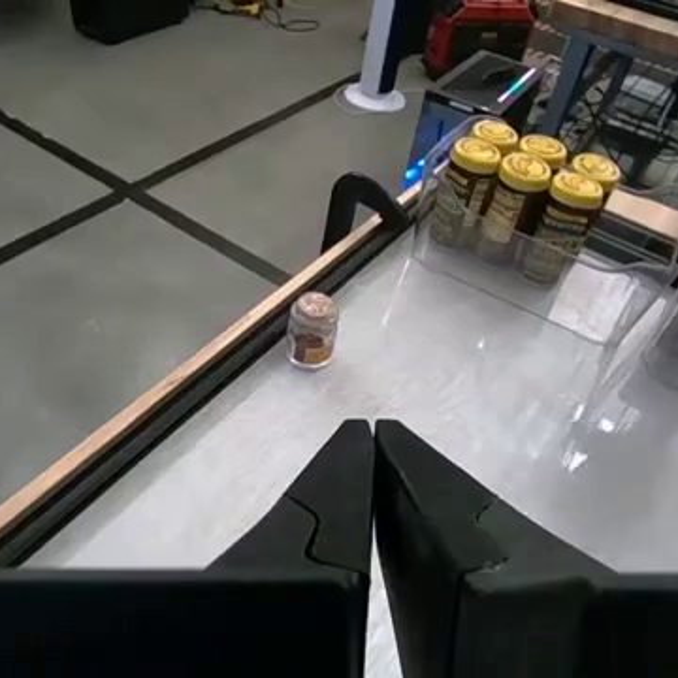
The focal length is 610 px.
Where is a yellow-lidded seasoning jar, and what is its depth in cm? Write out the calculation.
Pixel: (518, 194)
Opposite edges: (496, 263), (531, 155)
Size in the image = √((531 - 496)² + (263 - 155)²) = 114 px
True size ≈ 11.1 cm
Depth = focal length × true size / size in the image = 610 × 11.1 / 114 = 59.4 cm
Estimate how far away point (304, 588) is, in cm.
3.4
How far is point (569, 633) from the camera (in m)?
0.041
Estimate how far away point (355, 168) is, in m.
2.508
